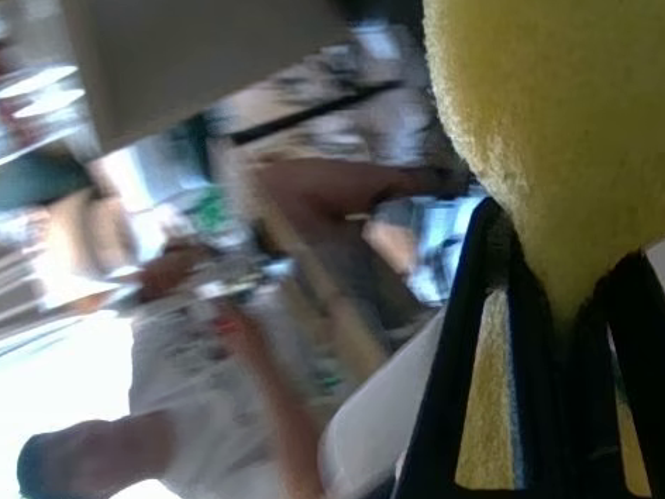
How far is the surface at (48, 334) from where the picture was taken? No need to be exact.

4.8 metres

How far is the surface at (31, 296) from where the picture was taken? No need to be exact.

4.9 metres

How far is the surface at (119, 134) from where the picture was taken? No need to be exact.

1.7 metres

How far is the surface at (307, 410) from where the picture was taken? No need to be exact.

2.0 metres

